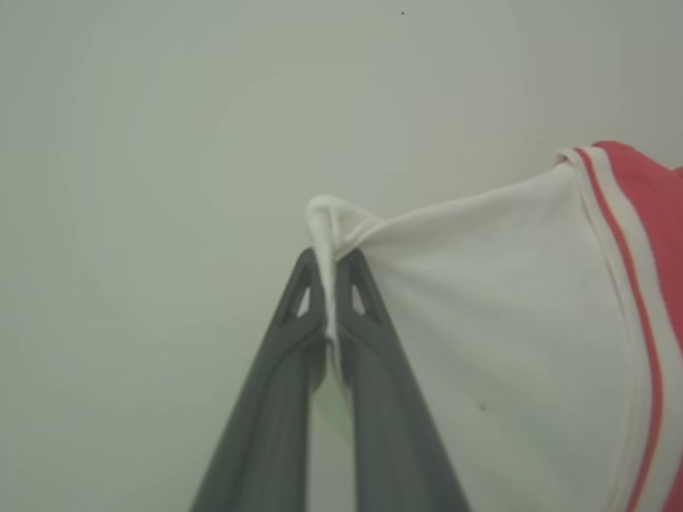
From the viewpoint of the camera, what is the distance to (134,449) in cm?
26.7

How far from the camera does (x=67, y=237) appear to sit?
0.824 ft

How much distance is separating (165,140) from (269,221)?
0.249 feet

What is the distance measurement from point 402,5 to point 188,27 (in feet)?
0.409

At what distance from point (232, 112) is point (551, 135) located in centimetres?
19.5

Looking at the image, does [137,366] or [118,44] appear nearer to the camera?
[118,44]

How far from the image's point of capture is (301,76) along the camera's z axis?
24.5 cm

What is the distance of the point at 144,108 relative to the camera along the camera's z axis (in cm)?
24.2

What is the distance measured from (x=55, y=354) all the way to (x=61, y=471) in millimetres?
73

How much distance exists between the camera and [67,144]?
24.3cm

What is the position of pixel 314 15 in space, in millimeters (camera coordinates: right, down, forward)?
(-16, -140, 240)

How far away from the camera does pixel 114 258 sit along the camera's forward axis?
255mm

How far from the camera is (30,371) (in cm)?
26.5

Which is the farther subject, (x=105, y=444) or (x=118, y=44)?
(x=105, y=444)

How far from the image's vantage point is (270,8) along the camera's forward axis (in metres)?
0.238

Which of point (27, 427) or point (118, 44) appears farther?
point (27, 427)

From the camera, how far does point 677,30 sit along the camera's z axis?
0.835 ft

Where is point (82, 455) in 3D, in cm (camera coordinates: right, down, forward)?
(-15.9, 12.2, 26.8)

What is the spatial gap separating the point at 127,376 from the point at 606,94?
34.7 centimetres

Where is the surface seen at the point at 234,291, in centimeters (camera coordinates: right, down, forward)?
(-6.5, 2.1, 26.4)

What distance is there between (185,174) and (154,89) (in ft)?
0.168
